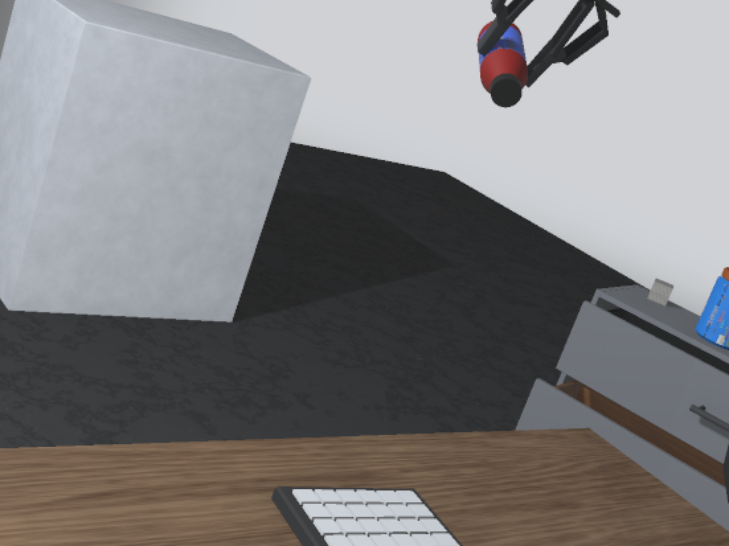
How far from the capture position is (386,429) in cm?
281.6

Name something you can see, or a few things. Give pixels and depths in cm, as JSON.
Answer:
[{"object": "bottle", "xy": [504, 68], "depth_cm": 99.6}]

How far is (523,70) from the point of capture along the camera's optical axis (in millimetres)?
1006

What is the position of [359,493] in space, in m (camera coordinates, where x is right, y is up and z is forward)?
(-0.004, -0.171, 0.816)

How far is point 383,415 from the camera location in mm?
2888

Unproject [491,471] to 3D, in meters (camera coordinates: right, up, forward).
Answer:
(0.118, -0.184, 0.974)

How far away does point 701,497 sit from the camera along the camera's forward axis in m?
1.62

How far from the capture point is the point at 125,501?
73.2 cm

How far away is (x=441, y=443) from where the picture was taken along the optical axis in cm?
99.5

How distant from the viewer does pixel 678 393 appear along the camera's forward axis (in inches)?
67.08

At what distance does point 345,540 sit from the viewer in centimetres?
74.7
